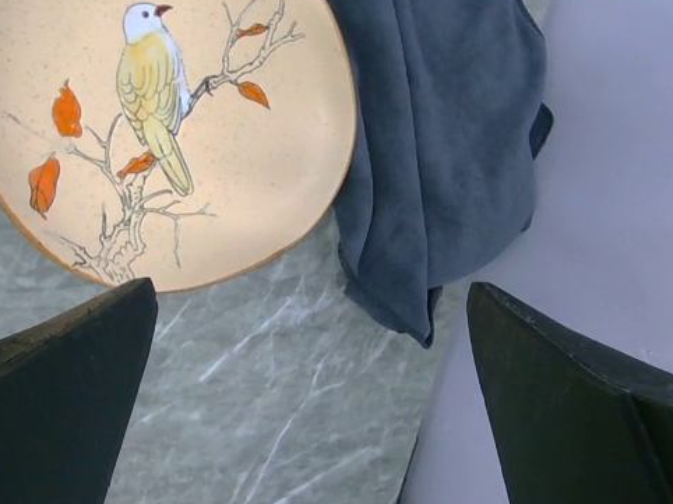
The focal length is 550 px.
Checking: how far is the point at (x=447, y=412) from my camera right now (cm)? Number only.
46.8

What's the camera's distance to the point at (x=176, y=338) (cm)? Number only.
35.2

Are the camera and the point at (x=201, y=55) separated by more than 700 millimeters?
Nope

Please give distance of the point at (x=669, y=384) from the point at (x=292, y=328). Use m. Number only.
0.315

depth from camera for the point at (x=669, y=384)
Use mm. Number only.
82

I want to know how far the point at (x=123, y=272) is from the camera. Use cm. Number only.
30.4

